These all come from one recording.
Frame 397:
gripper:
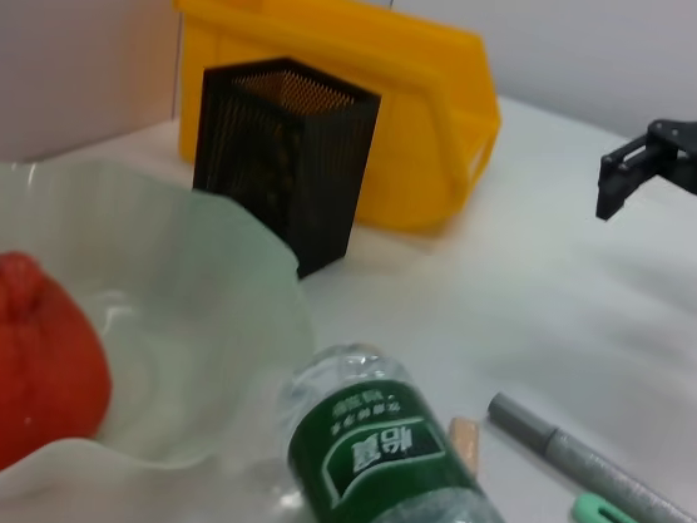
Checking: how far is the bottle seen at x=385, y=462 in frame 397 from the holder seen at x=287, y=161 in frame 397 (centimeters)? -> 19.1
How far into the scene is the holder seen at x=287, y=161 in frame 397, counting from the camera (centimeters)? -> 39.7
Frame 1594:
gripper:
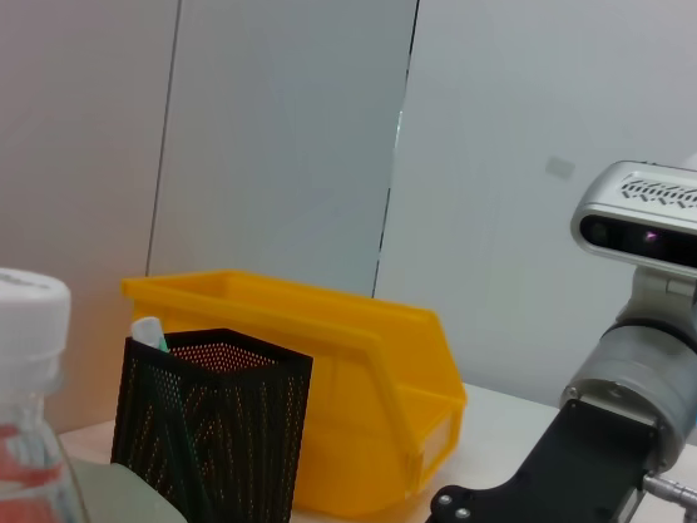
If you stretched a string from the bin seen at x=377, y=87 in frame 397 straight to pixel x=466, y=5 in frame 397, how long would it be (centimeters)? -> 49.8
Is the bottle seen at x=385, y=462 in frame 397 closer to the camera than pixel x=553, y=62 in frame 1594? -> yes
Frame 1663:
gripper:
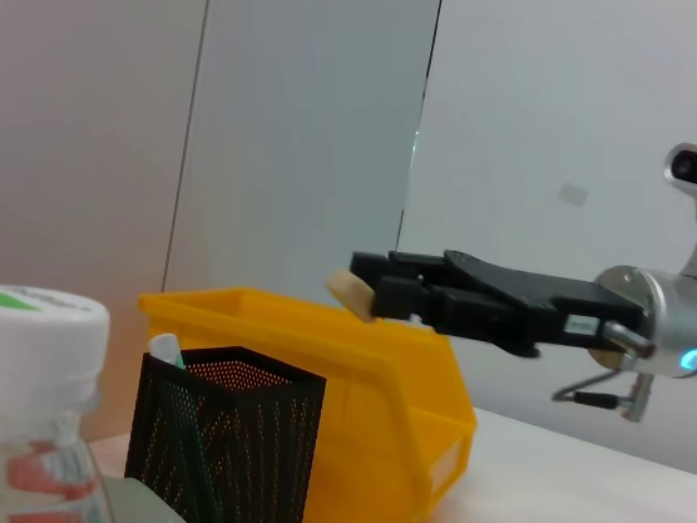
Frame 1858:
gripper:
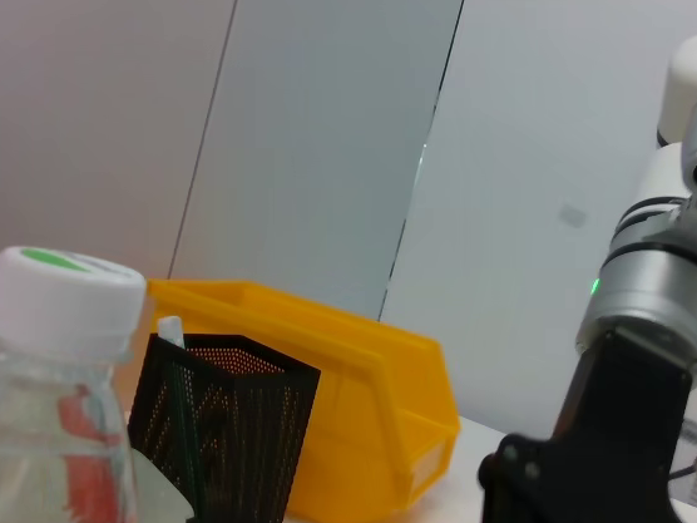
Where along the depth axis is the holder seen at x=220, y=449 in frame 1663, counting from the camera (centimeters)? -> 37.3
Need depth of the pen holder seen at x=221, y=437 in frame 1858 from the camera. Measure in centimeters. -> 39.5
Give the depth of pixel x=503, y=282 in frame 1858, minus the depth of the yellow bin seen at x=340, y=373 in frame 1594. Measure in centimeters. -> 48.2
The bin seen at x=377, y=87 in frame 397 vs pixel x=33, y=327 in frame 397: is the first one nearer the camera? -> no
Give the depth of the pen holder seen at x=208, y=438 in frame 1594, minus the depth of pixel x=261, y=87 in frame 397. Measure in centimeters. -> -8.3
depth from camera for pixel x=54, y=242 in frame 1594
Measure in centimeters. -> 51.8
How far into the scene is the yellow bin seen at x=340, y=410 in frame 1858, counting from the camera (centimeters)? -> 49.2
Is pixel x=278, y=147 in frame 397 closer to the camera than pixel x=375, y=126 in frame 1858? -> yes
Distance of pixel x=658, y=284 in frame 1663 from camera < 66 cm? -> yes
